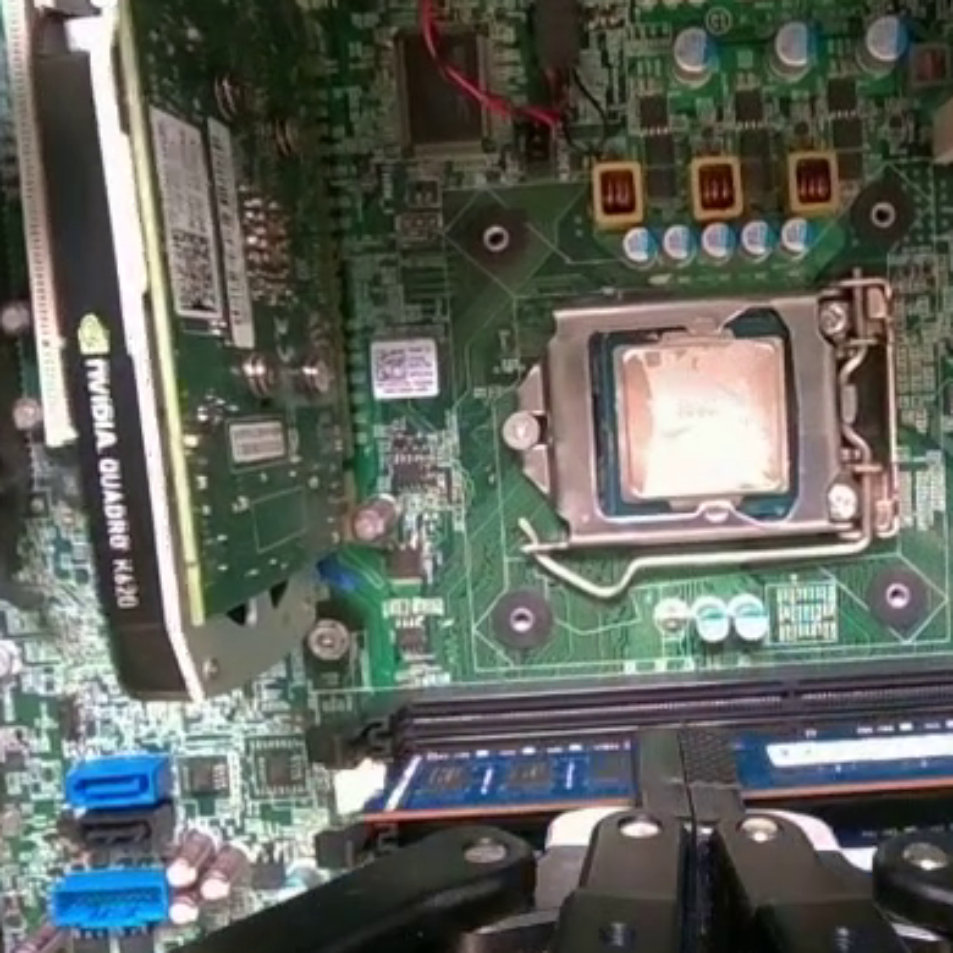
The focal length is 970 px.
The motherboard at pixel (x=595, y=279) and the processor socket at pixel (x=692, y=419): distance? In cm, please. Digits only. 3
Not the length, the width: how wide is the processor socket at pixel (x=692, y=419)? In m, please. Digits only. 0.05
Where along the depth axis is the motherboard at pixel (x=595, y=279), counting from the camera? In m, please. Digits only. 0.19
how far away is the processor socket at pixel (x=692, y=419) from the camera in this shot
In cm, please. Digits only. 19
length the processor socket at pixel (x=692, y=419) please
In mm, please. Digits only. 75
